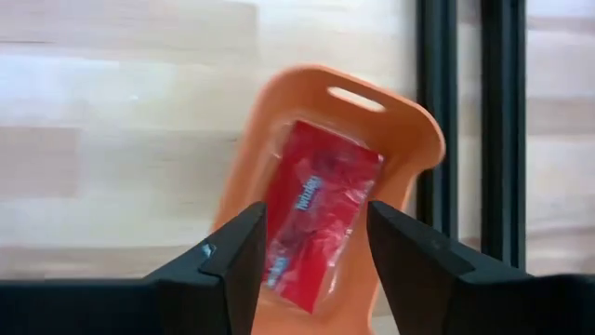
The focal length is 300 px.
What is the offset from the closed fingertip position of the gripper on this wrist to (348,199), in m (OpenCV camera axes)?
(0.022, 0.003, 0.081)

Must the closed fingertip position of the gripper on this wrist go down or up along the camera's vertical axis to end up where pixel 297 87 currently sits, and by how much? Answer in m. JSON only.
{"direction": "up", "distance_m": 0.062}

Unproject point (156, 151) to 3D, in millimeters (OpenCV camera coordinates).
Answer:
(-92, -10, 200)

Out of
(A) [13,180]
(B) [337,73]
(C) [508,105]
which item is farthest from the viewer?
(C) [508,105]

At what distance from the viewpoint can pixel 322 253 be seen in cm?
18.6

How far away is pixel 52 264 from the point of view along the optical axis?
0.625 feet

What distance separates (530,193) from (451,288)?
23.1cm

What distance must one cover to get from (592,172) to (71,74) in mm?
397

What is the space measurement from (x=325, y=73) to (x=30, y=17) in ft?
0.629

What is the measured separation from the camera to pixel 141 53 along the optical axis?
19.9 centimetres

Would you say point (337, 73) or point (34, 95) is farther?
point (34, 95)

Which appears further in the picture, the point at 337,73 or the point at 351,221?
the point at 351,221

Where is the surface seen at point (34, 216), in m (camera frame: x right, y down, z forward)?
(-0.165, 0.032, 0.189)

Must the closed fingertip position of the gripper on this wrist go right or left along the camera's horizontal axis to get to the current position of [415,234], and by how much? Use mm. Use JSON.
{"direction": "right", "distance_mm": 20}

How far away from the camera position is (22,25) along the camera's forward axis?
18.9 centimetres

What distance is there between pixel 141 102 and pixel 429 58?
0.201 m

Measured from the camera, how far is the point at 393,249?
0.085 m

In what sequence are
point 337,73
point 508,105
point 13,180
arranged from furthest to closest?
point 508,105 > point 13,180 > point 337,73

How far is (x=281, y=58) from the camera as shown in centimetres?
21.3

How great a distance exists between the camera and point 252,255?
0.263 ft

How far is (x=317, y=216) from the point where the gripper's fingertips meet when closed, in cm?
7.9

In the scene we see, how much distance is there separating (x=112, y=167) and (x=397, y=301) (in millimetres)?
189

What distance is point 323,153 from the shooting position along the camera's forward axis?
7.51 inches

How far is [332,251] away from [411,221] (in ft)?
0.353

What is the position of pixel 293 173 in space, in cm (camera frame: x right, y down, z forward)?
(-0.2, 0.5, 18.8)

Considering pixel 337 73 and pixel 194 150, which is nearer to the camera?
pixel 337 73

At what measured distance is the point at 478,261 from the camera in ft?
0.209
